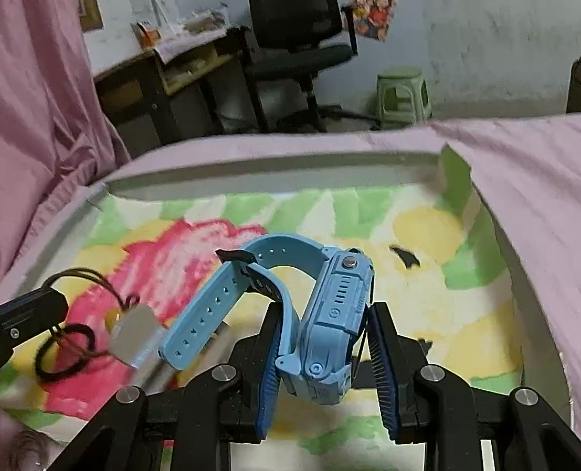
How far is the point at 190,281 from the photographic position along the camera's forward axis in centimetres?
21.5

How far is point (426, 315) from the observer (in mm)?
164

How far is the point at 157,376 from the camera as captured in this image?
0.124 meters

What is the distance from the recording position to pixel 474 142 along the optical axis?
30.7 cm

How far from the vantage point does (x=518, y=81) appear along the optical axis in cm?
155.0

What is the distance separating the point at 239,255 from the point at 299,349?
0.052 meters

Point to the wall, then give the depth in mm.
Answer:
(479,13), 1339 mm

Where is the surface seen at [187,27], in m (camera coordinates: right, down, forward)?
(-0.514, -0.973, 1.240)

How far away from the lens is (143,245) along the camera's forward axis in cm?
25.6

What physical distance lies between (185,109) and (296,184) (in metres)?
1.605

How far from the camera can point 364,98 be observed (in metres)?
1.819

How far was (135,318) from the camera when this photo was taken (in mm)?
135

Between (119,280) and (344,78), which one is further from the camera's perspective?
(344,78)

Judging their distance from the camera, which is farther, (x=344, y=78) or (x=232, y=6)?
(x=344, y=78)

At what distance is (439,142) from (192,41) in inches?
36.87

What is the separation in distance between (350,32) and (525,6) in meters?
1.260

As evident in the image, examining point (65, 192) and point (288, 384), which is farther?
point (65, 192)

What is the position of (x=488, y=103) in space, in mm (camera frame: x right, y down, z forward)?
(1279, -873, 1690)

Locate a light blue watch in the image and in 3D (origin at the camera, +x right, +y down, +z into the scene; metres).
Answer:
(332,327), at (0.012, 0.026, 0.088)
